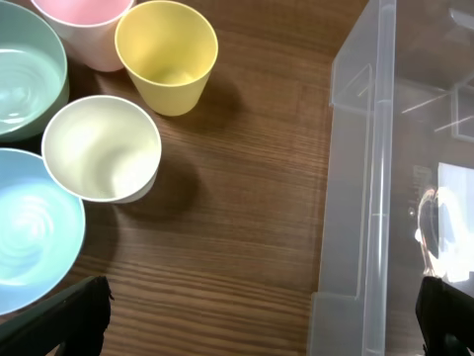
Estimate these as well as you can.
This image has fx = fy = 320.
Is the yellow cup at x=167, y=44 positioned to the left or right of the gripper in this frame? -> Left
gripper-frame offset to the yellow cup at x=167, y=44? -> Left by 9.0 cm, then up by 5.4 cm, then forward by 24.8 cm
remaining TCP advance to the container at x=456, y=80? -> About 33.8 cm
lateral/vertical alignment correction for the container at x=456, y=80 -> Right by 23.7 cm, then up by 0.8 cm
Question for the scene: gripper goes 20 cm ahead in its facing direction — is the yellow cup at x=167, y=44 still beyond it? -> Yes
